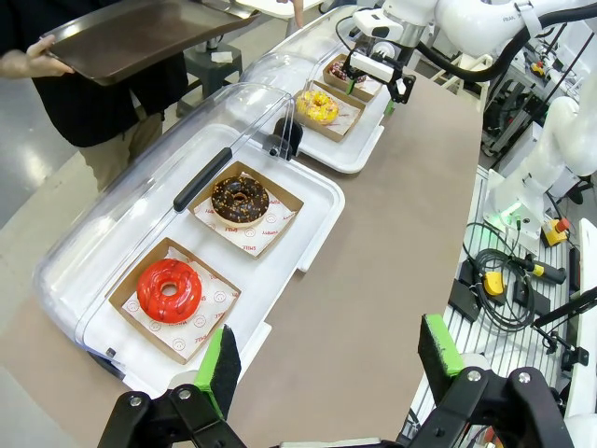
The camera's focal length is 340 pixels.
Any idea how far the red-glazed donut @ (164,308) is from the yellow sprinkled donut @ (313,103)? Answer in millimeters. 514 mm.
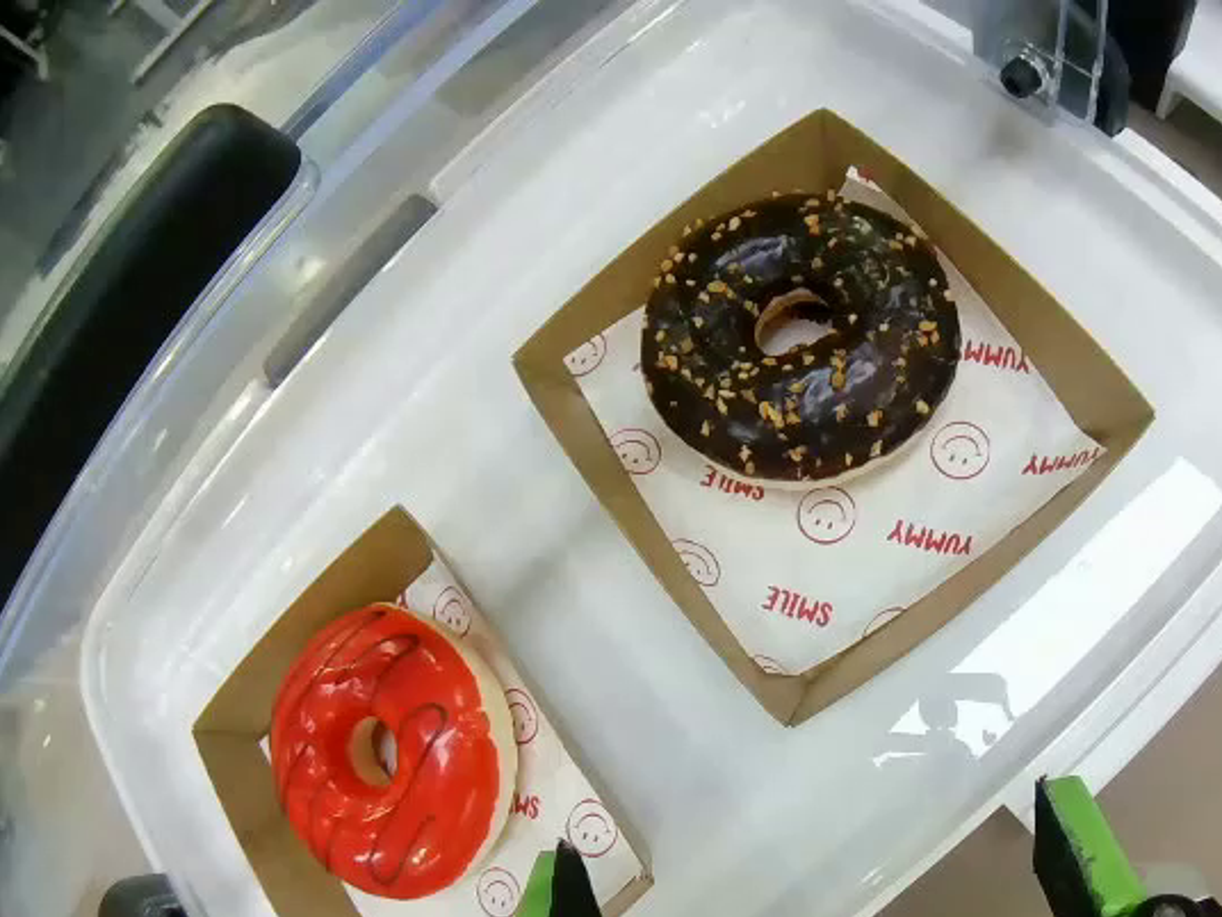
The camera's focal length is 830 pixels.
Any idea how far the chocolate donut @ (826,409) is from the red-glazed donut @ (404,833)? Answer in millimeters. 176 mm.
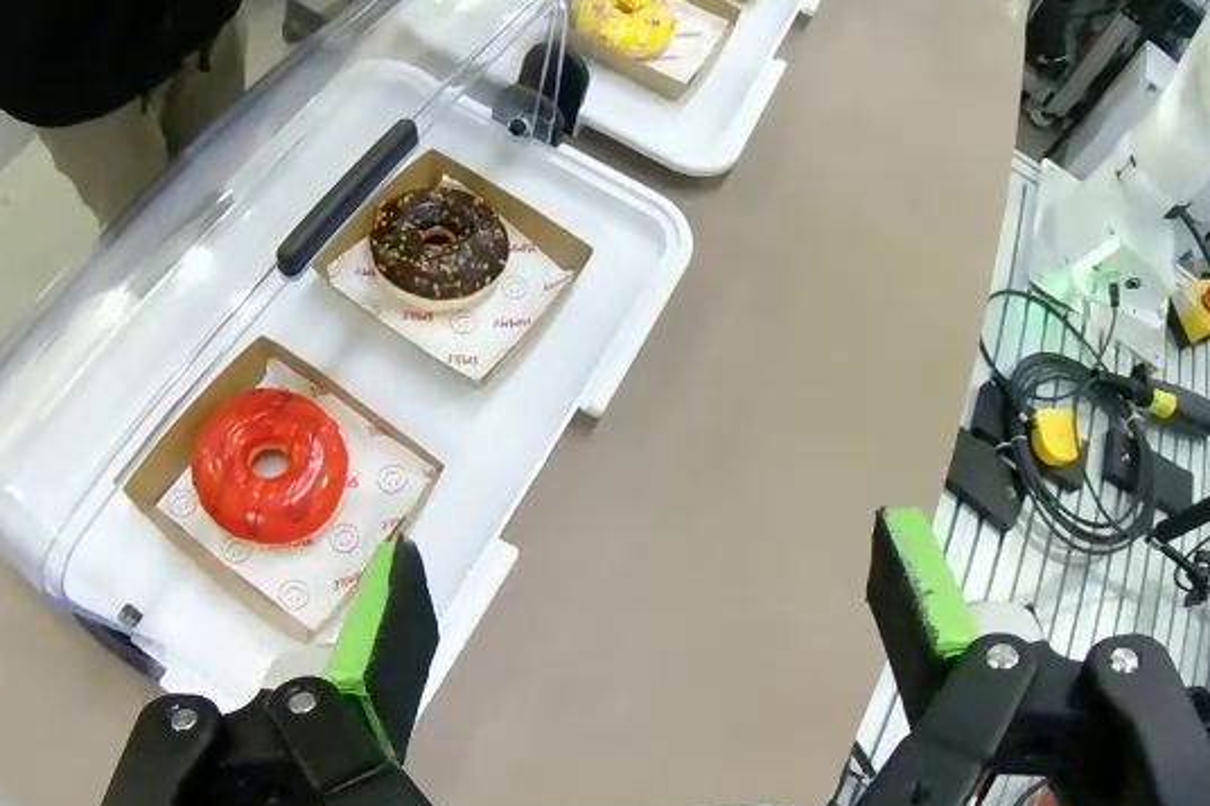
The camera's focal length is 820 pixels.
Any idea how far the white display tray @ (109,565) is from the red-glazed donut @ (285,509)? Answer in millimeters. 118 mm.
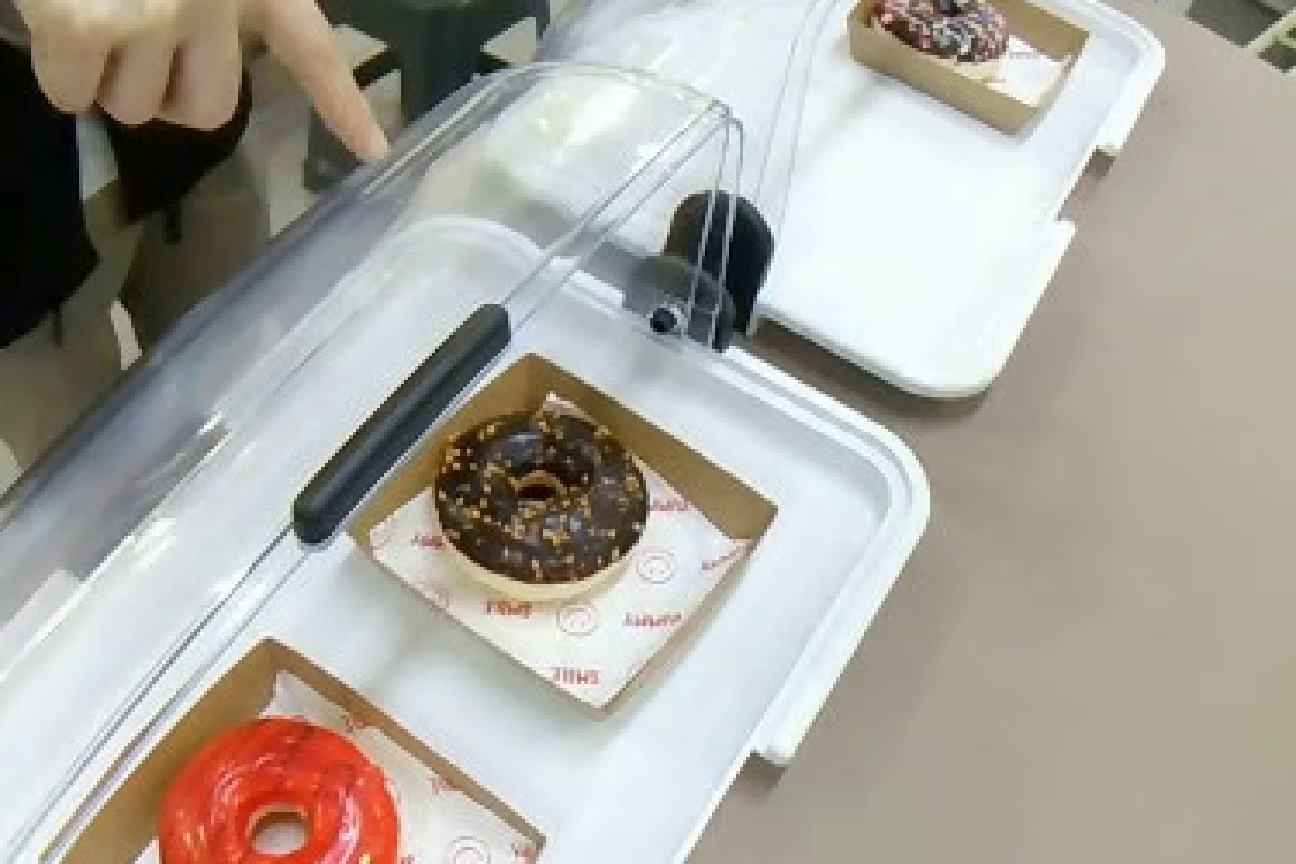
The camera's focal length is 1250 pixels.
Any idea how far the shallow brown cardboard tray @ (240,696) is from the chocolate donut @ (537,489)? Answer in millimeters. 153 mm.
